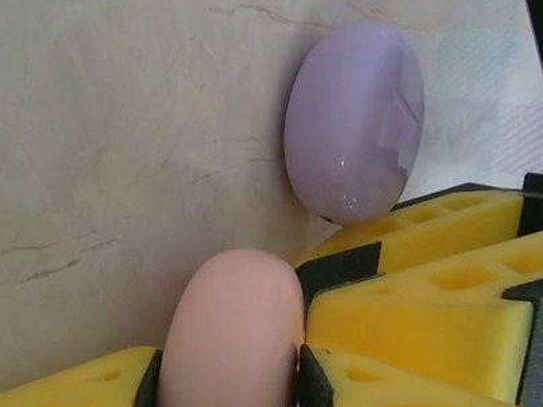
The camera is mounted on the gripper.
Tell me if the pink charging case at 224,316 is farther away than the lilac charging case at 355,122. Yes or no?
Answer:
no
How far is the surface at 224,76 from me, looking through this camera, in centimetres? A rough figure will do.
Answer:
roughly 10 centimetres
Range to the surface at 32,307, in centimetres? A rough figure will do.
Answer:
roughly 8 centimetres
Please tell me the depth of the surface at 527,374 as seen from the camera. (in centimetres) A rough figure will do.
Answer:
roughly 9 centimetres
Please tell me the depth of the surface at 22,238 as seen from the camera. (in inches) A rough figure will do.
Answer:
roughly 3 inches
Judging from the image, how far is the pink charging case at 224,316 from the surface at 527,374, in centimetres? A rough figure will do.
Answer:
roughly 5 centimetres
